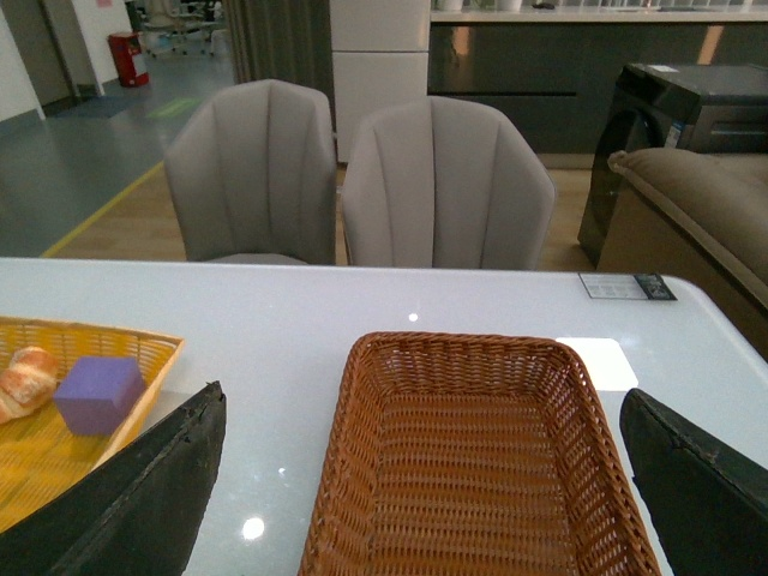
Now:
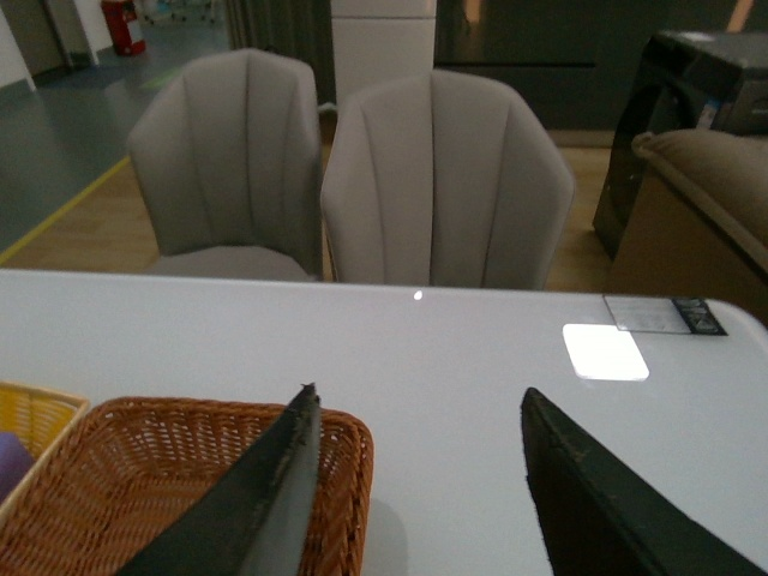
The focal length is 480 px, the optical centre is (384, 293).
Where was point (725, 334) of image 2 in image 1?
[675, 299]
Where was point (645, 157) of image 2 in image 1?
[619, 173]
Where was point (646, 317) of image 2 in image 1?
[613, 288]
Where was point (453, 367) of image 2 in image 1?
[459, 328]
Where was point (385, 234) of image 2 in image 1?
[394, 236]
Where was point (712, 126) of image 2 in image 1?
[677, 145]
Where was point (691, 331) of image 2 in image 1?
[648, 298]
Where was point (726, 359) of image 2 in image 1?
[678, 320]
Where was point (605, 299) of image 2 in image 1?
[580, 276]
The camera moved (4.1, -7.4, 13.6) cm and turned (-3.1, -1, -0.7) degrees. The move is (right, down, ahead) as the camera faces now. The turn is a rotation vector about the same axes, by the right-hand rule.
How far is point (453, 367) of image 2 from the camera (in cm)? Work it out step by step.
Same point in image 1: (459, 328)
Lens distortion: small
With the camera's turn undone = (459, 328) rotated by (3.1, 1, 0.7) degrees = (467, 303)
Shift in y = 303 - 367 = -64 px
Pixels from centre = 303 - 293 = 10 px
Depth = (focal length · move down - pixels from centre · move ahead) / shift = (480 · (-7.4) - 10 · 13.6) / (-64) = (-3552 - 136) / (-64) = -3688 / (-64) = 57.6 cm
